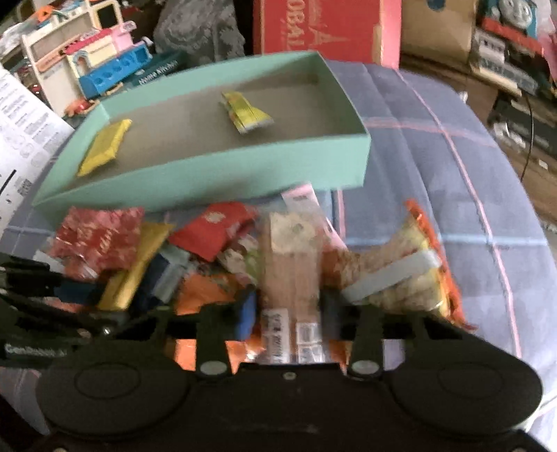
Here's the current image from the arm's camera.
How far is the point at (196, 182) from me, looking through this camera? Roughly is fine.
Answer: It's 21 cm away.
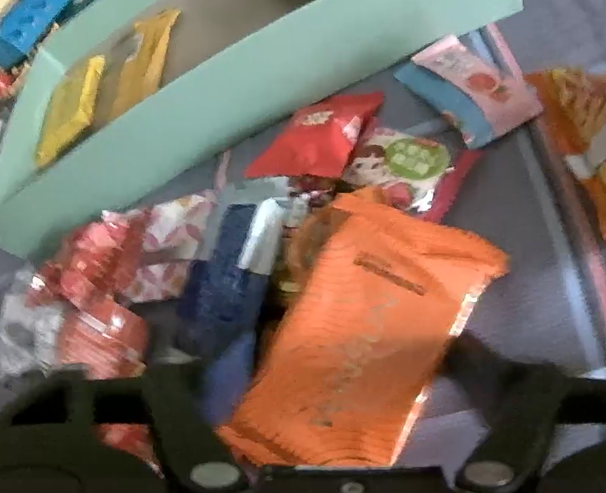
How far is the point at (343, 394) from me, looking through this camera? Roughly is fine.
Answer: It's 13 cm away.
